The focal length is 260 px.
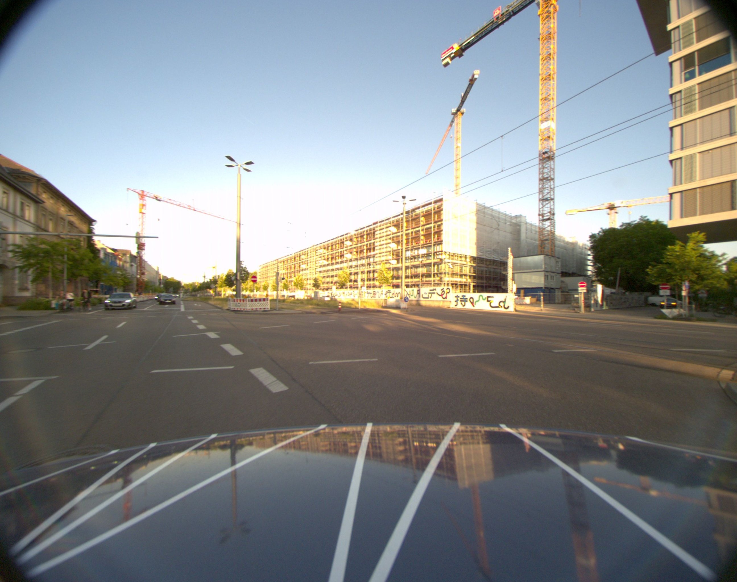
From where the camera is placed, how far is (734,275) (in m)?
19.1

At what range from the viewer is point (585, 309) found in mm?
28977

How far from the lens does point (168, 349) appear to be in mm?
7427

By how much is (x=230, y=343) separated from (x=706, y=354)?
14031mm

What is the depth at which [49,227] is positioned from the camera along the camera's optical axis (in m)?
32.8

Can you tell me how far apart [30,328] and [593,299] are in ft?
144

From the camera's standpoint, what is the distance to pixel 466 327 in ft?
41.9

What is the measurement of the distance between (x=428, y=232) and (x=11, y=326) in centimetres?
5085

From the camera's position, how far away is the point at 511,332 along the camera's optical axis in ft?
37.0

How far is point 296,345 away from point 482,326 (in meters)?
9.77

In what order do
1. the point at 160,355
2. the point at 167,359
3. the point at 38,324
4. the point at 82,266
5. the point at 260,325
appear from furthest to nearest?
the point at 82,266
the point at 38,324
the point at 260,325
the point at 160,355
the point at 167,359

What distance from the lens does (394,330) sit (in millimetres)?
11826

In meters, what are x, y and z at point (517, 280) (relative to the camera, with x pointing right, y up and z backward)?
(26.91, 2.43, -47.07)

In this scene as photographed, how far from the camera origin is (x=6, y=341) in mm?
8930

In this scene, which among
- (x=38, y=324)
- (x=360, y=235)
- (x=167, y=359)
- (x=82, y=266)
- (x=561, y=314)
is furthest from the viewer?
(x=360, y=235)

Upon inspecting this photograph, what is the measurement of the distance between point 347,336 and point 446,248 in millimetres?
43466

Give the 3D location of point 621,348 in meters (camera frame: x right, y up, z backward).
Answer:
(7.76, -1.67, -7.97)

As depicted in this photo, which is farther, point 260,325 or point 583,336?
point 260,325

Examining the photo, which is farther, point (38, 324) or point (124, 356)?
point (38, 324)

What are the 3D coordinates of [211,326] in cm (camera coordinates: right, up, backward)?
(-769, -160, -1254)

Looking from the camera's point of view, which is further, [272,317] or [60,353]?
[272,317]

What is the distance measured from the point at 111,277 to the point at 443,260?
177ft

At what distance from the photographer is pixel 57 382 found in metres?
4.85
